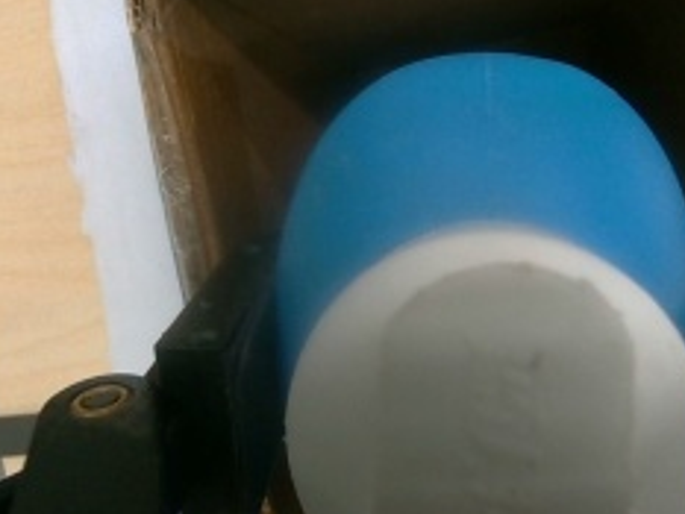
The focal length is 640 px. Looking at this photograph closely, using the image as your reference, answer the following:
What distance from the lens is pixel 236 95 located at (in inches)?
4.91

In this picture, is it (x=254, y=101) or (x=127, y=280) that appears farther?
(x=127, y=280)

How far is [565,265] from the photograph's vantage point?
58mm

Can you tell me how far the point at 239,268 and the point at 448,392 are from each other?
0.04 meters

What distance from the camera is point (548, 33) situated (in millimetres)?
211

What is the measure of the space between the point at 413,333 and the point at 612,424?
0.02 metres

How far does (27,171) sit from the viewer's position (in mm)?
320

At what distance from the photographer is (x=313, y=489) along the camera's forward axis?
66mm

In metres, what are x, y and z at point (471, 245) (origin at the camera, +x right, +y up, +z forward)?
(0.013, 0.001, 0.061)

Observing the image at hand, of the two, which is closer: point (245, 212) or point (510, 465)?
point (510, 465)

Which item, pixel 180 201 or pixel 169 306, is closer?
pixel 180 201

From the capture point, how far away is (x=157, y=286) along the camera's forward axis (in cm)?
30.2

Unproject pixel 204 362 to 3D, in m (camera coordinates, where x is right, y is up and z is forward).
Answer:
(-0.015, -0.011, 0.071)

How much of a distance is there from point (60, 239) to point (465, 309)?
303 mm

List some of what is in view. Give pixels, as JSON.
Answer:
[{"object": "blue cup", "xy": [489, 192]}]

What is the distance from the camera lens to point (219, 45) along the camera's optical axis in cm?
11.8

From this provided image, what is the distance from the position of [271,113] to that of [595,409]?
10.5cm

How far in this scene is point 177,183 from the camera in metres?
0.10
